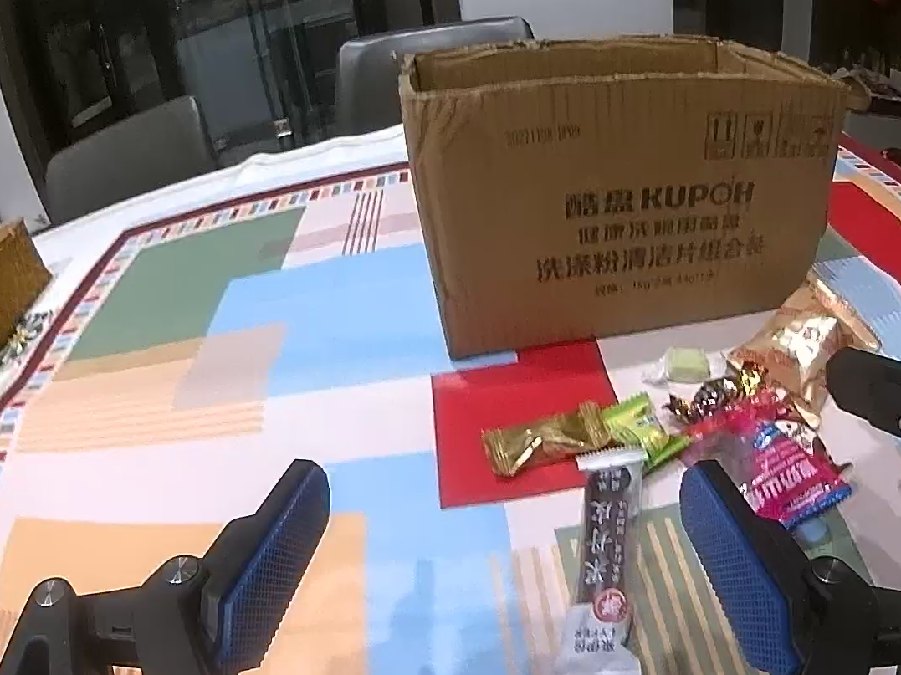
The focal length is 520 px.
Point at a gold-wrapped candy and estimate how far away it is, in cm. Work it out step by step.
Location: (573, 432)
Edge pixels: (488, 456), (604, 423)
Size in pixels = √((604 - 488)² + (456 - 423)²) = 121 px
Actual size ≈ 5.8 cm
Depth = focal length · actual size / size in pixels = 520 · 5.8 / 121 = 24.9 cm
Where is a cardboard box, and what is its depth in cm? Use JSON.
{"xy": [601, 187], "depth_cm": 23.2}
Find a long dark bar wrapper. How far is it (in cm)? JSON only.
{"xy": [596, 663], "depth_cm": 15.5}
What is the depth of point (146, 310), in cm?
37.9
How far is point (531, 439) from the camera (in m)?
0.239
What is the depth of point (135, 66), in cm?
118.0
